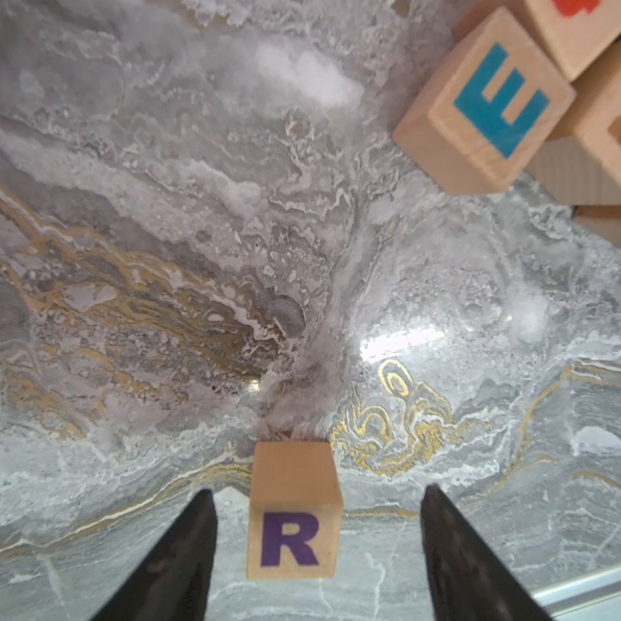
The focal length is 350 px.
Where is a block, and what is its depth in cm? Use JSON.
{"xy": [298, 507], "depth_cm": 10.8}
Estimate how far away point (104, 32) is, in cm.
9.8
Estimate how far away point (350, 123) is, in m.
0.111
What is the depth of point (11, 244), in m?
0.109
